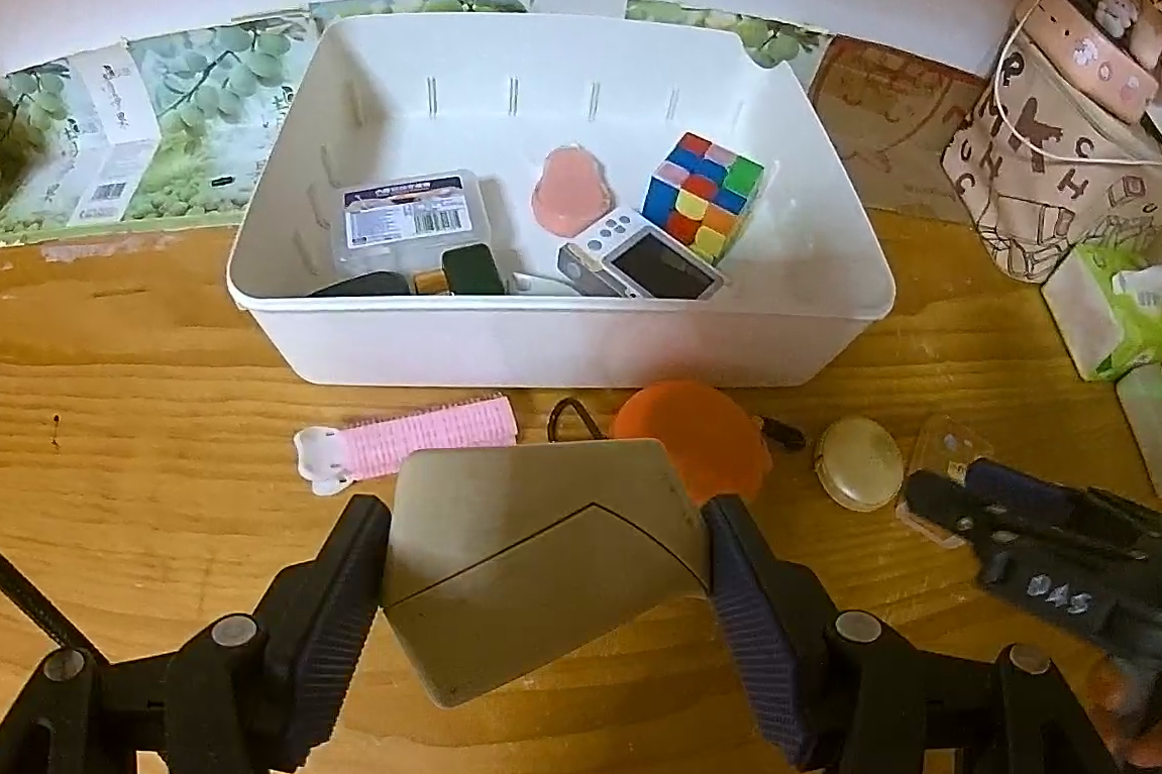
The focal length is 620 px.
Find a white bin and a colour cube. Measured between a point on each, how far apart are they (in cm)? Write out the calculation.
White bin: pixel (400, 94), depth ≈ 40.9 cm
Colour cube: pixel (698, 194), depth ≈ 32.5 cm
Offset in the image plane ≈ 21.0 cm
Depth offset = 40.9 - 32.5 = 8.4 cm
Total distance = sqrt(offset in the image plane^2 + depth offset^2) = sqrt(21.0^2 + 8.4^2) = 22.6 cm
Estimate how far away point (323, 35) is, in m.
0.343
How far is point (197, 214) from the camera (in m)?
0.370
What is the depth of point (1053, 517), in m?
0.183
